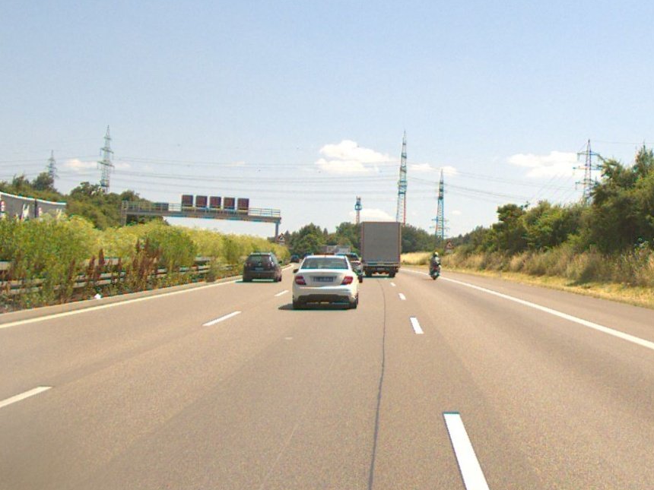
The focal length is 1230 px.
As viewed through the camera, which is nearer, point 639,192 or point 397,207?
point 639,192

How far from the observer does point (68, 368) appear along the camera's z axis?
16552 millimetres

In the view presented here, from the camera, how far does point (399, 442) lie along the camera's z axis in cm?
999

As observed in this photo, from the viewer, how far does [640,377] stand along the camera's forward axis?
15.5 metres

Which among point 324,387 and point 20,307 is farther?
point 20,307

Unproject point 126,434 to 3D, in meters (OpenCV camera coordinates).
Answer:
(-1.65, 1.51, 10.44)

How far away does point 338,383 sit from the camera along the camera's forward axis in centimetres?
1467

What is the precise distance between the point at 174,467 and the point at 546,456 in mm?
2772

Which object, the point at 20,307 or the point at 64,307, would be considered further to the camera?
the point at 64,307

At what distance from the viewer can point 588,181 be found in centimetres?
6752

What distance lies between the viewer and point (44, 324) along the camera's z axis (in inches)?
1061

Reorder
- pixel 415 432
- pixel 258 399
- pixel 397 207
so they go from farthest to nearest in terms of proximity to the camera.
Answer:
pixel 397 207
pixel 258 399
pixel 415 432

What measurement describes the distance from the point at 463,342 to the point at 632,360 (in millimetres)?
4248

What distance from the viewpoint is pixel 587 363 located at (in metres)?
17.6

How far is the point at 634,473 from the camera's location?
8666 millimetres

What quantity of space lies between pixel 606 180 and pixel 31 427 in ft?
195

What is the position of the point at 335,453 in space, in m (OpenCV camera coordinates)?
(0.07, 1.53, 9.46)

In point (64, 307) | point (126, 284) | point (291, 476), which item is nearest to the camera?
point (291, 476)

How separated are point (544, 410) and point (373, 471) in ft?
12.7

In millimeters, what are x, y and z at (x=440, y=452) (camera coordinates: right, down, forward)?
(878, 1537, 9481)

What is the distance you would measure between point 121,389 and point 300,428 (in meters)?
3.76

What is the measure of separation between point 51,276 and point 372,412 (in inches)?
823

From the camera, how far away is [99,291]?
3616 centimetres
